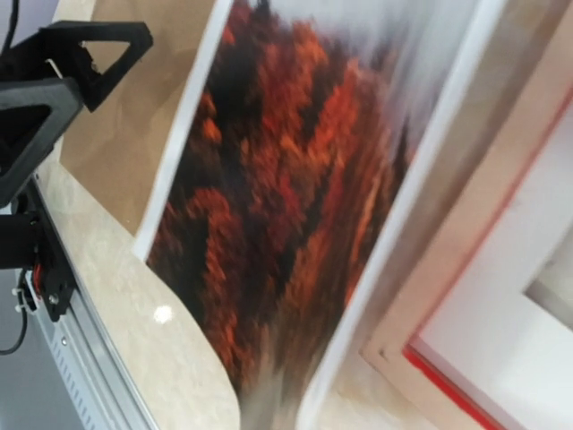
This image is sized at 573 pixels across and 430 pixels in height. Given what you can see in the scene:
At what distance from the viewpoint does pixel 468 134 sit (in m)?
0.189

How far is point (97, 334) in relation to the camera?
416mm

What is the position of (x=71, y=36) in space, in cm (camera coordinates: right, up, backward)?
(-14.0, 11.8, -27.5)

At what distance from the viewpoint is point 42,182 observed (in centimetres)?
50.7

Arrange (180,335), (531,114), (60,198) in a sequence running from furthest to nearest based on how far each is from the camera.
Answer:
(60,198)
(180,335)
(531,114)

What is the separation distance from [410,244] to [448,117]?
6.0 centimetres

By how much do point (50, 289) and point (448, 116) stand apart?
44.5 centimetres

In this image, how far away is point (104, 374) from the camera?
1.341 ft

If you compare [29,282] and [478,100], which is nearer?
[478,100]

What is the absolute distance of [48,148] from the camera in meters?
0.210

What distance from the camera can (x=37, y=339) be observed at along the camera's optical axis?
0.520 metres

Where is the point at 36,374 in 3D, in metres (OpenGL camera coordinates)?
(-0.317, -0.206, -0.529)

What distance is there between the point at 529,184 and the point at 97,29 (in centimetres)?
26.3

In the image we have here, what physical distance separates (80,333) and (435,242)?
38.5cm

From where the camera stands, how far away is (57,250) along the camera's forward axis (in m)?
0.461

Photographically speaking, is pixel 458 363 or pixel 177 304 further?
pixel 177 304

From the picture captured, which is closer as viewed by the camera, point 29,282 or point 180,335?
point 180,335

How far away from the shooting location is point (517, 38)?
0.565 ft

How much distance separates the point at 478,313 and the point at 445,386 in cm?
3.5

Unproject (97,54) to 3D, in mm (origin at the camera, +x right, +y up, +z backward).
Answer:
(-174, 151, -398)

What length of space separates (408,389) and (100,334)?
31.5cm

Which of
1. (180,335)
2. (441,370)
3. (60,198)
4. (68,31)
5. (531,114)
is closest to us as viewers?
(531,114)

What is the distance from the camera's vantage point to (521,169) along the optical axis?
0.166 metres
